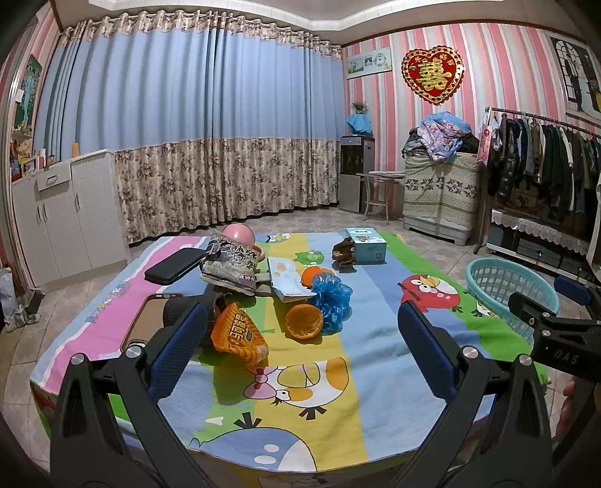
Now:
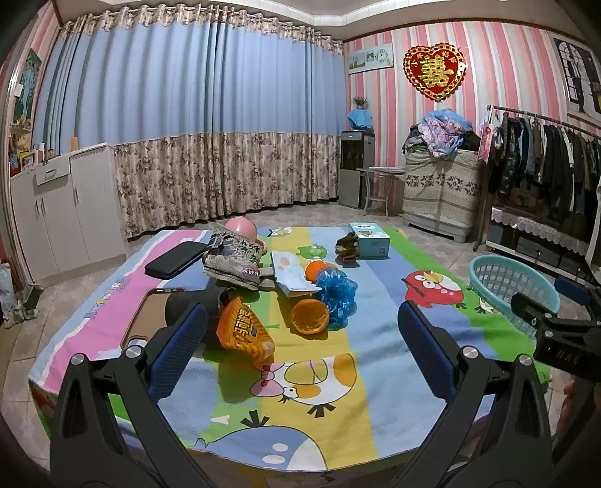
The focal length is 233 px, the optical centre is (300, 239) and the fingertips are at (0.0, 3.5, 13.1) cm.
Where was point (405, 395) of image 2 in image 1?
[398, 398]
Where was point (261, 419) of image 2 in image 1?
[253, 420]
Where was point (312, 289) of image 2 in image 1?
[307, 294]
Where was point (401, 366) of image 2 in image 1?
[395, 369]
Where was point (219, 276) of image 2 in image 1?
[216, 282]
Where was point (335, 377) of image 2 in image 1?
[328, 380]
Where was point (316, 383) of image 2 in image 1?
[309, 386]
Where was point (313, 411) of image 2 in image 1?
[304, 414]
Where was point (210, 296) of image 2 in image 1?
[208, 300]
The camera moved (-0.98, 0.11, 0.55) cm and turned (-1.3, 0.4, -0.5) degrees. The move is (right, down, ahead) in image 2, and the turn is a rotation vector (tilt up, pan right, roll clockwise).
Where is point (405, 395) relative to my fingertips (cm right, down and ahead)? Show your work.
In image 1: (398, 398)
Lens distortion: too large to triangulate
Depth by eye ≈ 17.0 cm
Right of the camera ≈ 10.2 cm
Down from the camera ≈ 15.1 cm
From the fingertips = (right, down, depth) − fingertips = (10.2, 15.1, 17.0) − (0.0, 3.5, 13.1) = (10.2, 11.6, 3.9) cm
Between the fingers? no
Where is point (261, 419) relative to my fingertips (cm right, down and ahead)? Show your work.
In image 1: (253, 420)
Lens distortion: too large to triangulate
Depth by eye ≈ 15.3 cm
Right of the camera ≈ -3.4 cm
Down from the camera ≈ 15.5 cm
From the fingertips = (right, down, depth) − fingertips = (-3.4, 15.5, 15.3) − (0.0, 3.5, 13.1) = (-3.4, 12.0, 2.2) cm
Between the fingers? no
